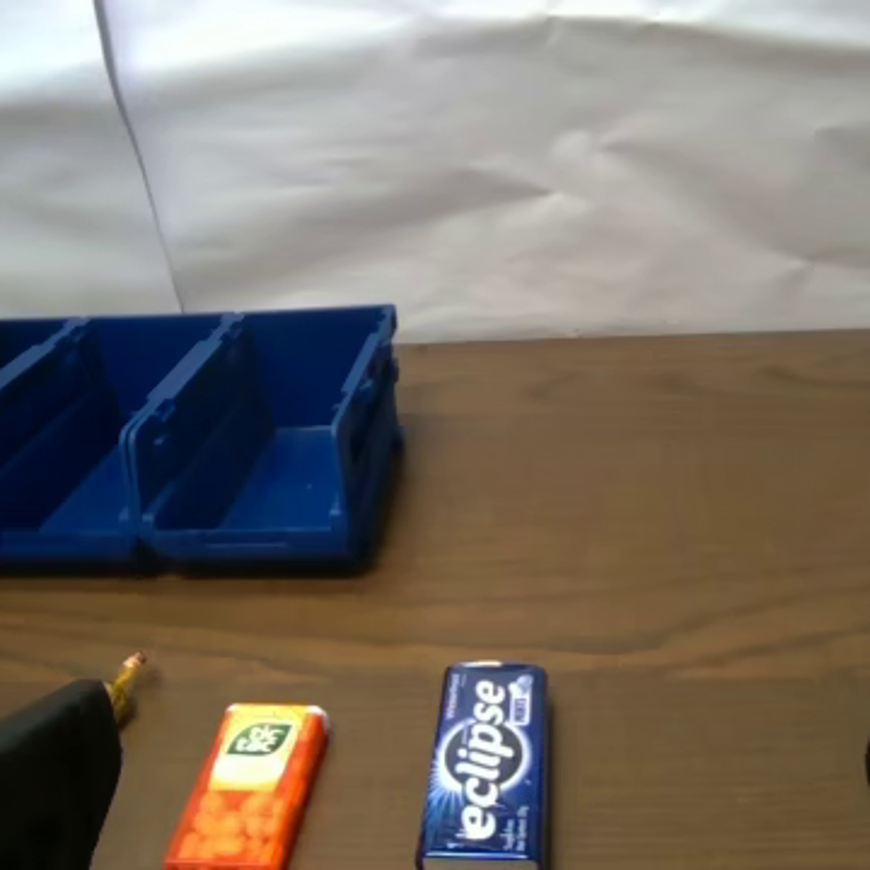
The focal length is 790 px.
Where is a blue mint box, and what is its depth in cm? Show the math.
Location: (486, 801)
Edge pixels: (431, 766), (547, 766)
Span in the image = 547 - 431 = 116 px
Physical span: about 3.8 cm
Distance = focal length * physical span / span in the image = 790 * 3.8 / 116 = 25.9 cm
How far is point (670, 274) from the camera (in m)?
0.574
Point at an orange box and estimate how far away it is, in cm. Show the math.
Location: (245, 808)
Edge pixels: (202, 774), (303, 808)
Span in the image = sqrt((303 - 202)^2 + (808 - 774)^2) = 107 px
Physical span: about 3.8 cm
Distance = focal length * physical span / span in the image = 790 * 3.8 / 107 = 28.1 cm
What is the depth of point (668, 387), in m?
0.534
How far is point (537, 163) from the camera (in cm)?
53.9
